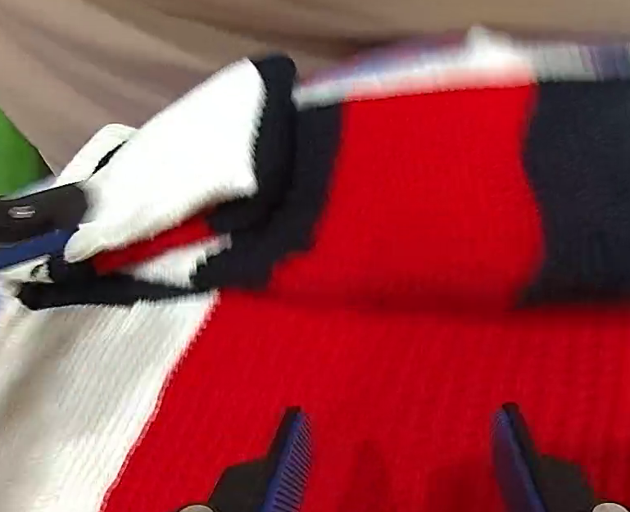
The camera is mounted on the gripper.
I want to know how far the spot at (198,271) is from the camera. [cm] Round it. Just the number.

25

I want to know how far the spot at (414,396) is from the camera. [cm] Round it. Just the number.

17

I want to know how far the knitted sweater at (439,384) is from the camera. [cm] Round it. Just the number.

16

I want to know how far the spot at (252,116) is from the camera. [cm] Round it. Just the number.

26

